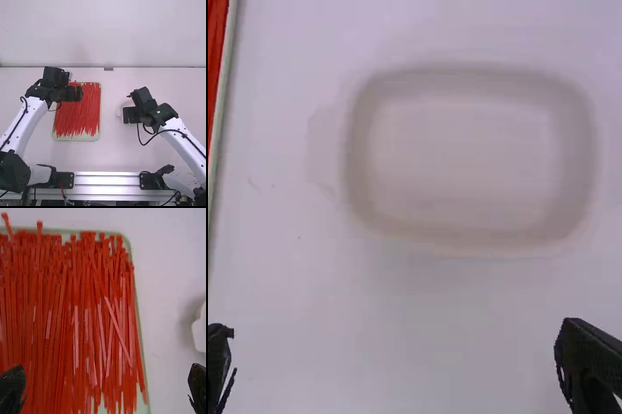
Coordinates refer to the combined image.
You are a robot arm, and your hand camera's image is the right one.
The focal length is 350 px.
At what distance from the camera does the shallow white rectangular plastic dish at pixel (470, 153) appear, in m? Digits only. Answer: 0.288
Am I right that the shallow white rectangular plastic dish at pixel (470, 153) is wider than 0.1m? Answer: Yes
